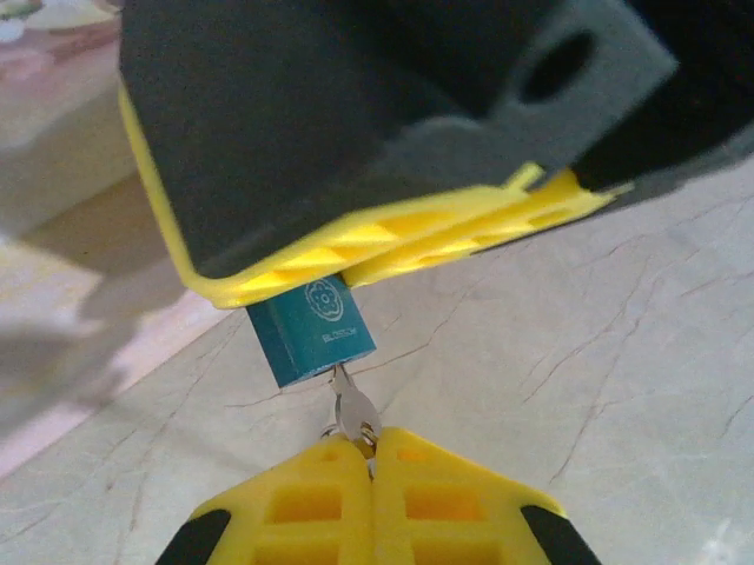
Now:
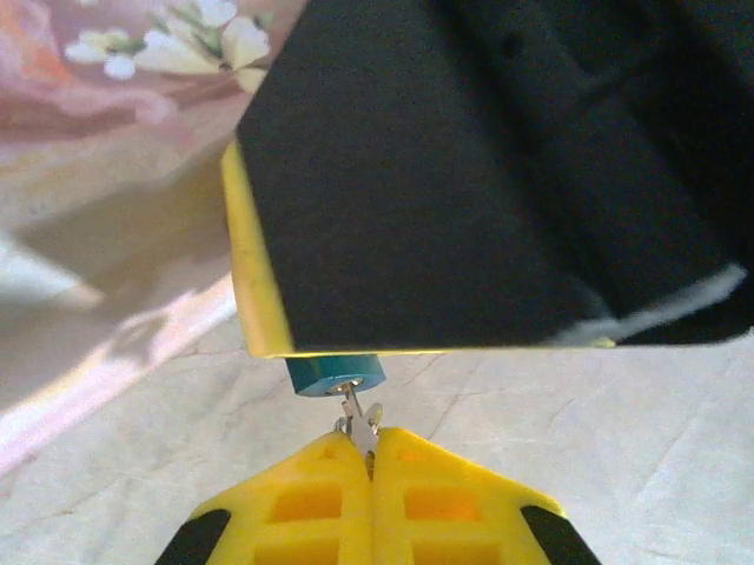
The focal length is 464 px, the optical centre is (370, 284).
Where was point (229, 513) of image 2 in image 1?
on the gripper
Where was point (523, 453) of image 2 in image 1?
[695, 473]
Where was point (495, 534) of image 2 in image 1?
on the gripper
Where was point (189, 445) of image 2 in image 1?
hidden
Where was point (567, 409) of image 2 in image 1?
[747, 408]
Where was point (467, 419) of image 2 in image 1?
[610, 435]
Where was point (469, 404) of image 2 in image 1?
[610, 415]
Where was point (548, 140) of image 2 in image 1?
moved
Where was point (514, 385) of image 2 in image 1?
[666, 385]
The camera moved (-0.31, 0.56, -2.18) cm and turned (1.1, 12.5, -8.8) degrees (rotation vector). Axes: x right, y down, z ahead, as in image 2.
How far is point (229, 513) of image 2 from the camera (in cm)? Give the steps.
Same point in image 1: it moves with the camera, so can't triangulate
Depth ~ 6.3 cm
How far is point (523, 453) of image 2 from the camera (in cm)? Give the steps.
Same point in image 1: (695, 473)
Lens distortion: small
Without the rotation = (695, 473) rotated by (-1.1, -12.5, 8.8) degrees = (536, 498)
Parallax in y = 498 - 453 = 45 px
Pixels from centre = 498 - 284 = 214 px
Depth = (focal length * move down - pixels from centre * move ahead) / parallax = (464 * 0.56 - 214 * (-2.18)) / 45 = (259.84 - (-466.52)) / 45 = 726.36 / 45 = 16.1 cm
